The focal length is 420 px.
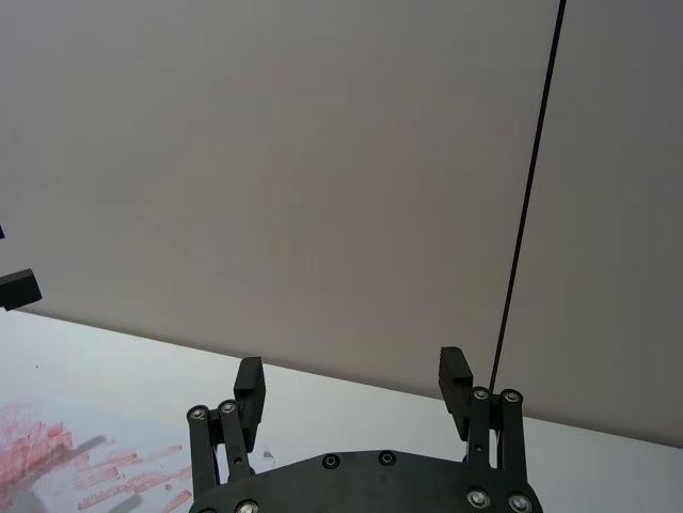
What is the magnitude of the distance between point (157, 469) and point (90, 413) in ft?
0.369

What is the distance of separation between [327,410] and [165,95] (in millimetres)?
380

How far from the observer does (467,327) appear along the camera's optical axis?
1.475 feet

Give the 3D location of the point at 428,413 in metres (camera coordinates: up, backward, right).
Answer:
(-0.164, -0.438, 0.089)

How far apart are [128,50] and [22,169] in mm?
220

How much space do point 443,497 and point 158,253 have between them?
491mm

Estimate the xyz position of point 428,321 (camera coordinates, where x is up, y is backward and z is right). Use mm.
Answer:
(-70, -457, 92)

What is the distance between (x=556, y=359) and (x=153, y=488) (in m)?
0.403

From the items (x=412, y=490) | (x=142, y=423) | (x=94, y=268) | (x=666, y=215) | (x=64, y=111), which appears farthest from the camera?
(x=94, y=268)

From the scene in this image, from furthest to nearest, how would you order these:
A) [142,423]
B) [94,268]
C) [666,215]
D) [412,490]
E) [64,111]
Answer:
[94,268] → [64,111] → [142,423] → [666,215] → [412,490]

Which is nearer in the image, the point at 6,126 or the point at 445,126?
the point at 445,126

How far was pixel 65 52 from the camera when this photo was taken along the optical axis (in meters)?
0.467

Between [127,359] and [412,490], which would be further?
[127,359]

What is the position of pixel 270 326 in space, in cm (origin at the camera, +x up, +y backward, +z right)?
(-8.4, -50.7, -8.9)

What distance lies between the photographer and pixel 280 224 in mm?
466

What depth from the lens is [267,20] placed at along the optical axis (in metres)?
0.407

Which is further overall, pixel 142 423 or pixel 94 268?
pixel 94 268

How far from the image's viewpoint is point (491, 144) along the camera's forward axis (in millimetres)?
393

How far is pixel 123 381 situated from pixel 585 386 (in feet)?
1.646

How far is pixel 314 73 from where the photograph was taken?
0.411 metres

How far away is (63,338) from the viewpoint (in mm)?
534

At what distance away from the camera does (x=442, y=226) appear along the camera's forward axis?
42.5 centimetres

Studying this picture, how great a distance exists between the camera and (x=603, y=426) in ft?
1.464
